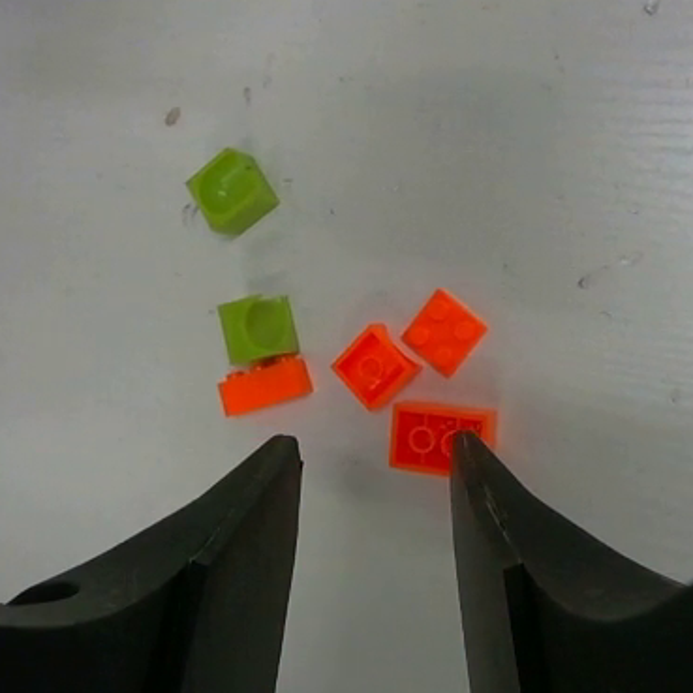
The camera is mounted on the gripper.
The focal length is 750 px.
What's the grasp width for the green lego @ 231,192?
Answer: 1.8cm.
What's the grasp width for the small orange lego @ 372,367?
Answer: 1.6cm.
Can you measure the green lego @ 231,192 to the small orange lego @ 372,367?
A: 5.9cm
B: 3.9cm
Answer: A: 5.9cm
